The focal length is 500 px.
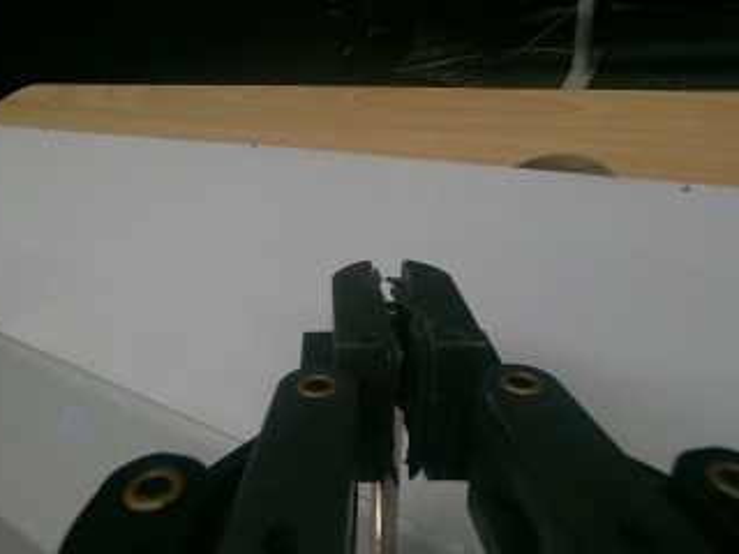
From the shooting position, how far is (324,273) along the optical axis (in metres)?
0.195

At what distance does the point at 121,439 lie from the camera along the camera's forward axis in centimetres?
16.0

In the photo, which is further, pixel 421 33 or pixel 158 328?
pixel 421 33

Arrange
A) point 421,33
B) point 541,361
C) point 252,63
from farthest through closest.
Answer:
point 421,33, point 252,63, point 541,361

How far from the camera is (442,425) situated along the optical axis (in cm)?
8.0

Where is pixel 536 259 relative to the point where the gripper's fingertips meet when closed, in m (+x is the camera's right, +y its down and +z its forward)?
(0.056, -0.013, 0.066)

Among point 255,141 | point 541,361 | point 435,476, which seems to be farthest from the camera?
point 255,141

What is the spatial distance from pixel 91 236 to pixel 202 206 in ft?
0.196

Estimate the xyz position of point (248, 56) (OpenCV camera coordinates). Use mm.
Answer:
(-317, -576, 1292)

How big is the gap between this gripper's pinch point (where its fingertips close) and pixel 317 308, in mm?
74

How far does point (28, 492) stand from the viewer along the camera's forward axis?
0.503 ft

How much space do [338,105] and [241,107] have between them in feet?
0.254

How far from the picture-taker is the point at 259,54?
1309 millimetres

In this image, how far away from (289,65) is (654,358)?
4.588 feet

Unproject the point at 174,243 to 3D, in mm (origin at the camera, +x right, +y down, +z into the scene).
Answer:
(-90, -15, 227)

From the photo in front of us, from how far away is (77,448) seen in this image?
6.36 inches

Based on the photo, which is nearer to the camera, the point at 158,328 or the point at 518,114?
the point at 158,328

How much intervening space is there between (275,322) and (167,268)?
67 millimetres

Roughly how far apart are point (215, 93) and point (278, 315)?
0.865ft

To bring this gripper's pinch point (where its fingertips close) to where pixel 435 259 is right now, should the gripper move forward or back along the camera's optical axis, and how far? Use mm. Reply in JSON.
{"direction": "forward", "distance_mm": 76}

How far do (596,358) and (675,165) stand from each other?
0.415 feet

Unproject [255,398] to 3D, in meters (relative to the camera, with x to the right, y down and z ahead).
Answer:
(-0.037, 0.039, 0.161)

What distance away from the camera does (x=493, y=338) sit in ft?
0.525

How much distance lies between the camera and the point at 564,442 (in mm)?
60

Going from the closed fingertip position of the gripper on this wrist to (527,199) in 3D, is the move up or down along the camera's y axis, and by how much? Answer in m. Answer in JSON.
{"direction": "up", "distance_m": 0.037}

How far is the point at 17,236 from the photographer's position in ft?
0.855

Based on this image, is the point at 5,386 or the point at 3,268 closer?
the point at 5,386
